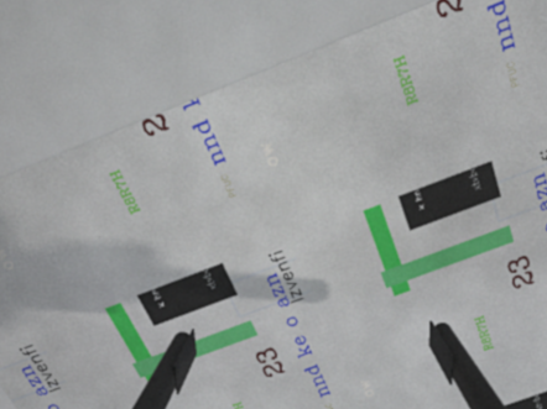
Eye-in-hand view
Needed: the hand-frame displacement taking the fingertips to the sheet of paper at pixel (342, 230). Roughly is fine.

right by 1 cm, up by 3 cm, forward by 2 cm

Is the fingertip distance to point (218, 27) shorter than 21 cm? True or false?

true

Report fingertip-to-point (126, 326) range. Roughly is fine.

~7 cm

